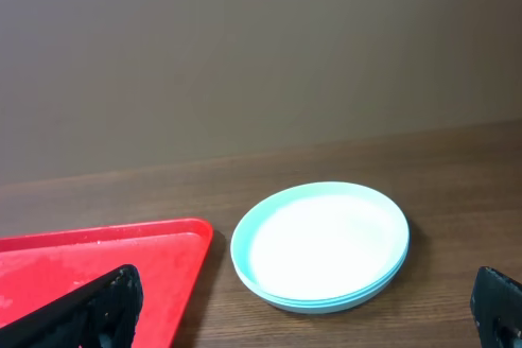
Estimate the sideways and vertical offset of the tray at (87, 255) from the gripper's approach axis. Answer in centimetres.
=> left: 27.2 centimetres; down: 21.5 centimetres
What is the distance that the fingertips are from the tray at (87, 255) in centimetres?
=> 43.2 centimetres
